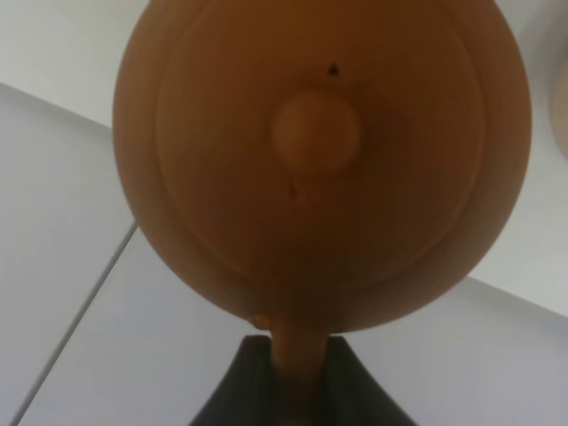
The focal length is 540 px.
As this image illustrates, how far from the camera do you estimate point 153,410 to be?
0.986 ft

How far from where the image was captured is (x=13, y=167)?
31.4 centimetres

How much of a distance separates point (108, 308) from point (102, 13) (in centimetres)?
16.7

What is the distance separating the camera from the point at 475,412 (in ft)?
0.966

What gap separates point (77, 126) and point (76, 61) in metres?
0.062

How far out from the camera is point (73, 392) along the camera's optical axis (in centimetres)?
30.2

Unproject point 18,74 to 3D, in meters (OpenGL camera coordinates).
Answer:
(-0.130, 0.067, -0.268)

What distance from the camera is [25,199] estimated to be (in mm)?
318

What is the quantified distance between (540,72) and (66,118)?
0.767ft

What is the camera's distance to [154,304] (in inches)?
12.34

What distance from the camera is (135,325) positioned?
0.311 metres

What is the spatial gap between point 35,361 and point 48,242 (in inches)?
2.64

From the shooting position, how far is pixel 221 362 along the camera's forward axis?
12.08 inches

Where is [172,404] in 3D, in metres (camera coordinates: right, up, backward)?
(-0.061, -0.107, -0.301)

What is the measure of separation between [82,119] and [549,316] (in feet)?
0.903

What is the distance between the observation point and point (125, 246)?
1.057 feet

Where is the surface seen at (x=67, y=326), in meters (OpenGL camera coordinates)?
(-0.122, -0.066, -0.310)

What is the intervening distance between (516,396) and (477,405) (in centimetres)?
2.2
